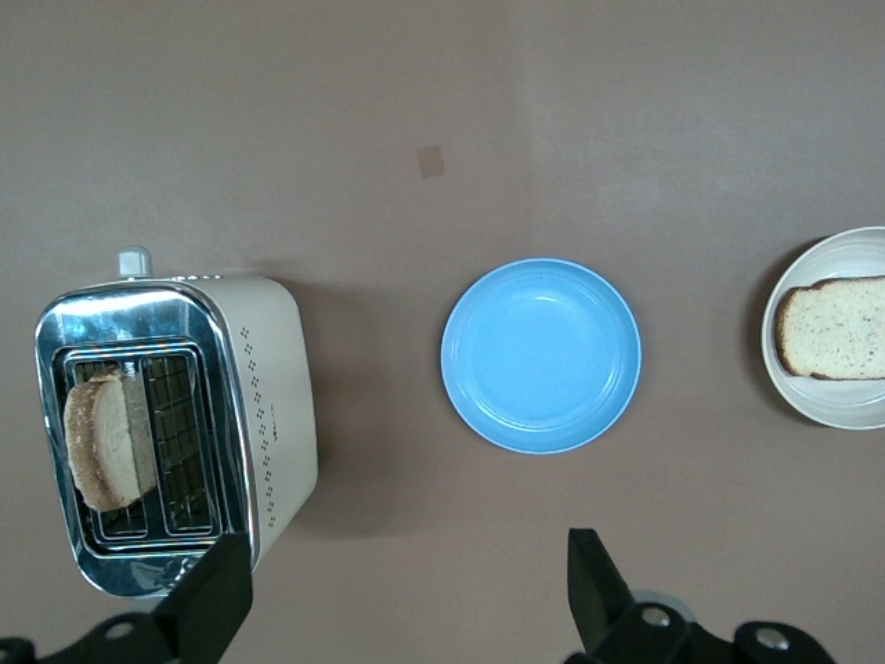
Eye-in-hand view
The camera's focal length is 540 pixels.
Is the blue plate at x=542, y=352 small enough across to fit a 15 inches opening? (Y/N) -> Y.
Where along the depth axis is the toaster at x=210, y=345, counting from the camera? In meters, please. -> The toaster at x=210, y=345 lies at roughly 0.389 meters from the camera.
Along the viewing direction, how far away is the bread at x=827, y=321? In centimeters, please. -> The estimated depth of the bread at x=827, y=321 from the camera is 52.1 centimeters.
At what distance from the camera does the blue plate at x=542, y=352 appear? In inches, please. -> In this image, the depth of the blue plate at x=542, y=352 is roughly 21.7 inches.
